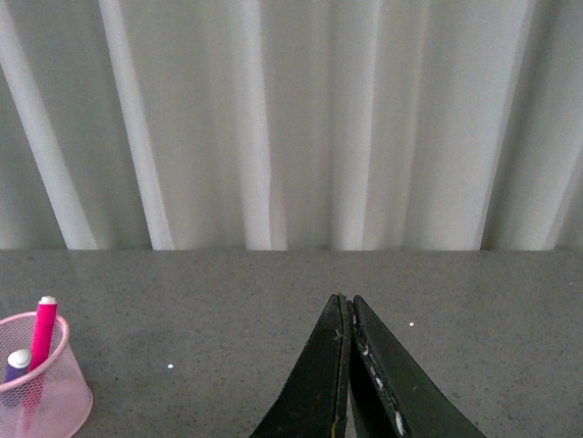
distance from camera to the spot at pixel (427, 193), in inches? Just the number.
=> 24.1
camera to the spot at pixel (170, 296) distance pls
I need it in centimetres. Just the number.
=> 55.3
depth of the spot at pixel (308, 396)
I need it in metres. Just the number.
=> 0.066
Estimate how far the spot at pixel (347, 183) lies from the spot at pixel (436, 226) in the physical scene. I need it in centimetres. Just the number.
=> 16.4
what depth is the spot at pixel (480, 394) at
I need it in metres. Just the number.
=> 0.402
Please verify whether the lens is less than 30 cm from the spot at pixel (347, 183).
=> No.
